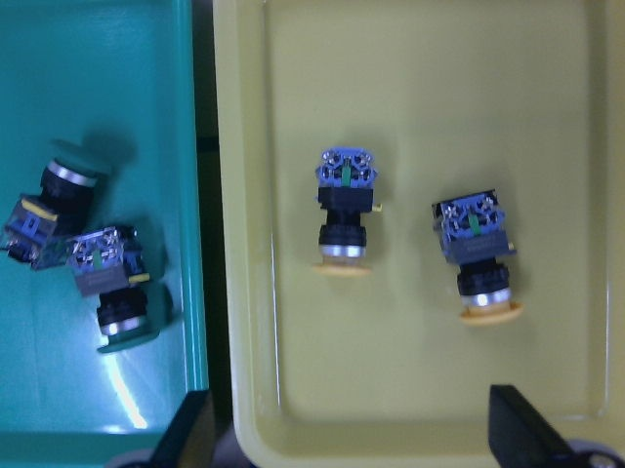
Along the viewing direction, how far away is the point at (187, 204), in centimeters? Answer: around 27.2 centimeters
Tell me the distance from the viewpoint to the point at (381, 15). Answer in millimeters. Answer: around 283 millimeters
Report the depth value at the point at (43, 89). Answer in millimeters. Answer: around 298 millimeters
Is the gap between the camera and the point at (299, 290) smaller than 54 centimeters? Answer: yep
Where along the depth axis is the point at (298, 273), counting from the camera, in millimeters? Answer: around 296 millimeters
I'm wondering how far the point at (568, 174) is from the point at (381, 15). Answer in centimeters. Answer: around 15.4 centimeters
